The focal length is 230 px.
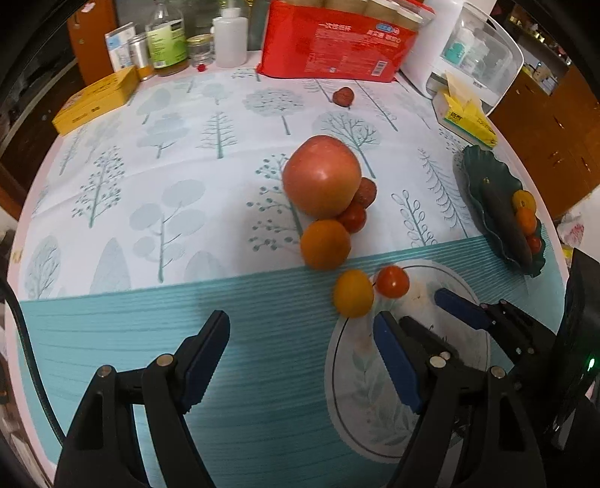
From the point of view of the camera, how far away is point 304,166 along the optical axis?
163 mm

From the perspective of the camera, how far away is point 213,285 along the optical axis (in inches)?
6.96

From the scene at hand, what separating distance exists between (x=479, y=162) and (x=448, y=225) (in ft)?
0.607

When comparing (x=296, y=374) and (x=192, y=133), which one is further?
(x=192, y=133)

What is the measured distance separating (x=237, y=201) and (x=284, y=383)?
0.163m

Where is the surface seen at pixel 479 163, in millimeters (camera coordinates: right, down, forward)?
(313, -158, 284)

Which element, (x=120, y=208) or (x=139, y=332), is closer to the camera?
(x=139, y=332)

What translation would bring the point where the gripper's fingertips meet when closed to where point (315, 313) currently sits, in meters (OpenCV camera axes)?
(0.014, 0.012, 0.049)

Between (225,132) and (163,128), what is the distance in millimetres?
95

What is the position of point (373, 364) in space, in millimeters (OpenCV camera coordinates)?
(62, 91, 169)

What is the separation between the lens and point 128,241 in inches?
7.00

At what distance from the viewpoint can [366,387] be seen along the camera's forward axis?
0.161 metres

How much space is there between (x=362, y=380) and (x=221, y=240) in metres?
0.167

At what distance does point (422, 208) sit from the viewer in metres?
0.236

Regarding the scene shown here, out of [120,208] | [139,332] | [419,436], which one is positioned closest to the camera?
[419,436]

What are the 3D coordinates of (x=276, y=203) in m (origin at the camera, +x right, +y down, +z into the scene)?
(-0.021, -0.048, 0.211)

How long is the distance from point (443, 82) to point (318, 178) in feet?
1.464

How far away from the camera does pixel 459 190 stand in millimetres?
263

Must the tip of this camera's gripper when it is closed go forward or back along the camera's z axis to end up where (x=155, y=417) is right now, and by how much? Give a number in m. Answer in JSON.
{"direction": "back", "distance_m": 0.085}

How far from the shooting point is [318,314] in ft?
0.590

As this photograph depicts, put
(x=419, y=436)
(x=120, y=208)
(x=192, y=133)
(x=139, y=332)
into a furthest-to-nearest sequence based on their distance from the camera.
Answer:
(x=192, y=133) > (x=120, y=208) > (x=139, y=332) > (x=419, y=436)

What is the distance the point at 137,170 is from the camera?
20.7 cm

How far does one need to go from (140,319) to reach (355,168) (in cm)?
21.7

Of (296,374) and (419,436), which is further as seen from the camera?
(296,374)

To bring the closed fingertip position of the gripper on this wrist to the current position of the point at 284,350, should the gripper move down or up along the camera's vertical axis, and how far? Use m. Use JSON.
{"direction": "down", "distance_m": 0.038}

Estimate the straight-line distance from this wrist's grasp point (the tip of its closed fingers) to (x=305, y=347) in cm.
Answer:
5.4

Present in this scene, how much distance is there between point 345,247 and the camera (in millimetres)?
172
